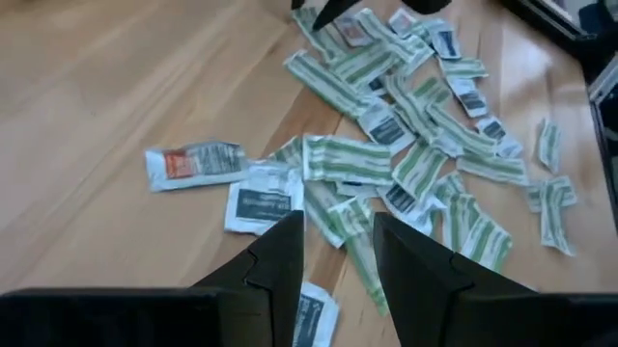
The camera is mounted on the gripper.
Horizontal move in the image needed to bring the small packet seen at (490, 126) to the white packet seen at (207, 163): left.
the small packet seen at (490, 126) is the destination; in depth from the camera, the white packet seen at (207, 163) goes farther
